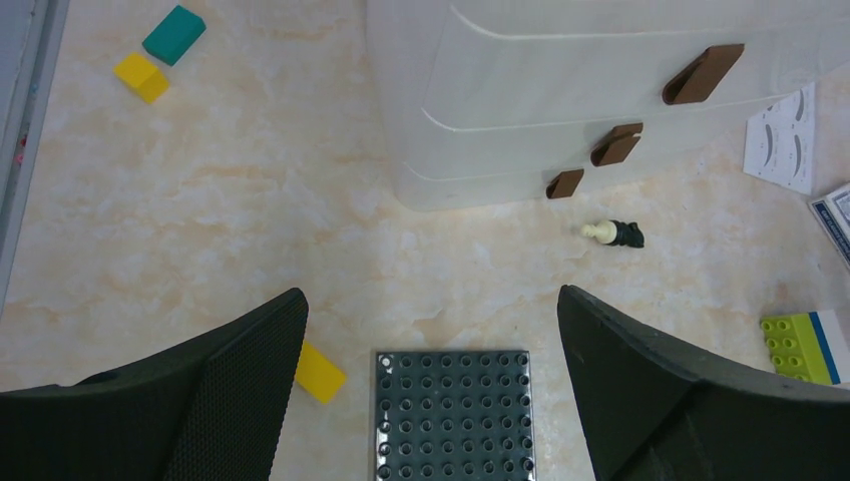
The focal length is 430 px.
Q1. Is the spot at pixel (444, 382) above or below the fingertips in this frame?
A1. below

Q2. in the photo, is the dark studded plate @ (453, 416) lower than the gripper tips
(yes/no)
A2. yes

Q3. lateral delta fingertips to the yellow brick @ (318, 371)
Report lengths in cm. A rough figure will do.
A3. left 8 centimetres

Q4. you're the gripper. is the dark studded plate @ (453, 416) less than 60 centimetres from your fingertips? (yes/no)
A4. yes

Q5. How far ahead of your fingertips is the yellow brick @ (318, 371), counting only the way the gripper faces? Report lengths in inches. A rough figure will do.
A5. 2 inches

